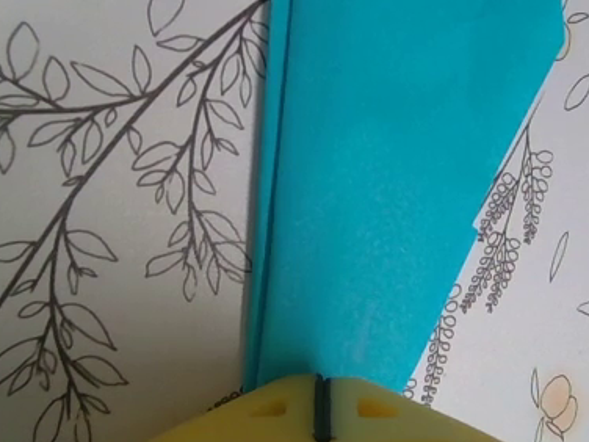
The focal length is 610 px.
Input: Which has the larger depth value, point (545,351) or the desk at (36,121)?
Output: Point (545,351).
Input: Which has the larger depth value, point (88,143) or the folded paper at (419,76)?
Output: The folded paper at (419,76).
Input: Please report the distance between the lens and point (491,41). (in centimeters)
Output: 11 centimeters.
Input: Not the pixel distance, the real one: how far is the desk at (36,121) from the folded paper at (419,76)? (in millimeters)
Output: 59 millimeters.
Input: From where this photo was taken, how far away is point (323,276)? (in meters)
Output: 0.10 meters.
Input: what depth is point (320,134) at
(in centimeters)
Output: 9 centimeters.
